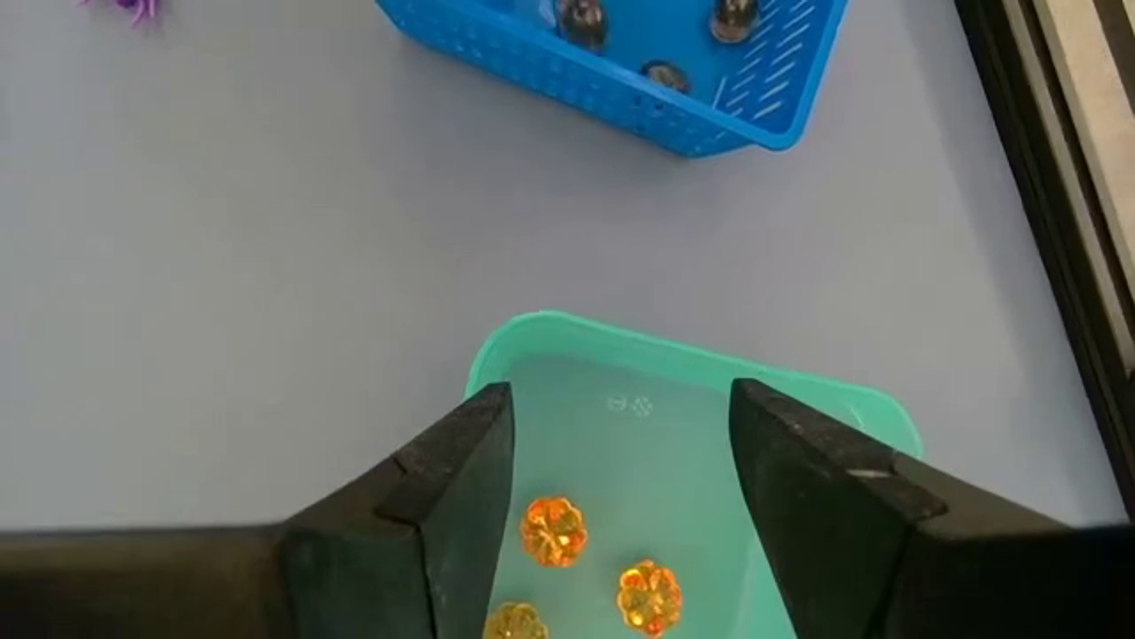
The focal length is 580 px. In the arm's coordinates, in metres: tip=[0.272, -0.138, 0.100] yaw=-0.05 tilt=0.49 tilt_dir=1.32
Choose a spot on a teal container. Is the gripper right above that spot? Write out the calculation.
Teal container: at (621, 391)
Spot straight below the gripper: (564, 406)
Gap right in the image ≈ 0.021 m
Gap up in the image ≈ 0.005 m
Image right, in the arm's axes = (cos(yaw), sin(yaw)) = (cos(-0.05), sin(-0.05)) = (0.999, -0.050)
Image up, in the arm's axes = (-sin(yaw), cos(yaw)) = (0.050, 0.999)
Move = gap right * image right + gap up * image up = 0.021 * (0.999, -0.050) + 0.005 * (0.050, 0.999) = (0.021, 0.004) m
Goal = tip + move = (0.272, -0.138) + (0.021, 0.004) = (0.293, -0.134) m
Distance to move = sqrt(0.021^2 + 0.004^2) = 0.021 m
Lined up (within 0.02 m)? 0.021 >= 0.02, so no
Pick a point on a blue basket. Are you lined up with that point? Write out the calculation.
Blue basket: at (754, 78)
Spot straight below the gripper: (564, 406)
Gap right in the image ≈ 0.064 m
Gap up in the image ≈ 0.115 m
Image right, in the arm's axes = (cos(yaw), sin(yaw)) = (cos(-0.05), sin(-0.05)) = (0.999, -0.050)
Image up, in the arm's axes = (-sin(yaw), cos(yaw)) = (0.050, 0.999)
Move = gap right * image right + gap up * image up = 0.064 * (0.999, -0.050) + 0.115 * (0.050, 0.999) = (0.070, 0.112) m
Goal = tip + move = (0.272, -0.138) + (0.070, 0.112) = (0.342, -0.026) m
Distance to move = sqrt(0.070^2 + 0.112^2) = 0.132 m
Lined up (within 0.02 m)? 0.132 >= 0.02, so no
